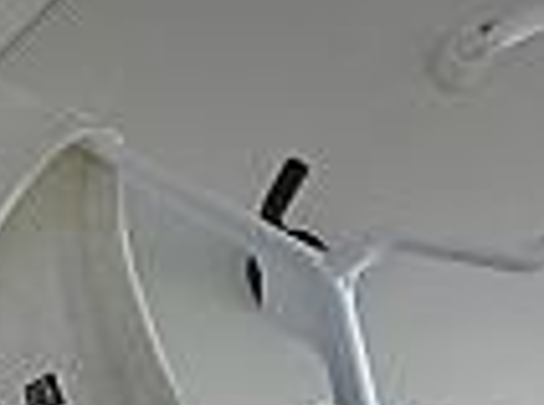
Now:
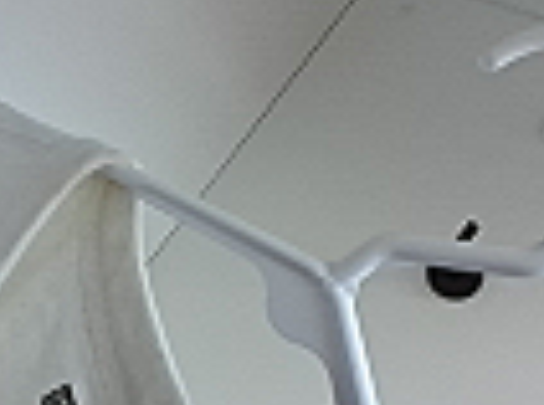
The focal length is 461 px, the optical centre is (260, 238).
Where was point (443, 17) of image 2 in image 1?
out of view
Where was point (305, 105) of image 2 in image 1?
[102, 8]
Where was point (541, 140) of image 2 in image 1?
[425, 81]
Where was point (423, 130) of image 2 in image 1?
[264, 56]
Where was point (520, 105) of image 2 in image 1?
[401, 29]
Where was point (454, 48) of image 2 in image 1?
out of view
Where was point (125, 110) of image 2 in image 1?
out of view
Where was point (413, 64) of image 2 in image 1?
out of view
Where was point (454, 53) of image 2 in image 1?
out of view
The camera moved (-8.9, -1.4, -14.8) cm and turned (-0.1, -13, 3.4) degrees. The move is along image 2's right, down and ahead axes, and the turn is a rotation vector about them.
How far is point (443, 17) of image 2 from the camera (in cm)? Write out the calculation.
In image 1: out of view, so can't triangulate
Depth ~ 43.4 cm
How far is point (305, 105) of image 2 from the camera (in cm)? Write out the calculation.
In image 1: (102, 8)
Lens distortion: small
Corrected for the turn = (102, 8) rotated by (0.1, 13, -3.4) degrees = (200, 25)
Shift in x = 200 - 305 = -105 px
Pixels from centre = 200 - 260 = -60 px
Depth = (focal length * move right - pixels from centre * move ahead) / shift = (461 * (-8.9) - (-60) * (-14.8)) / (-105) = (-4102.9 - 888) / (-105) = -4990.9 / (-105) = 47.5 cm
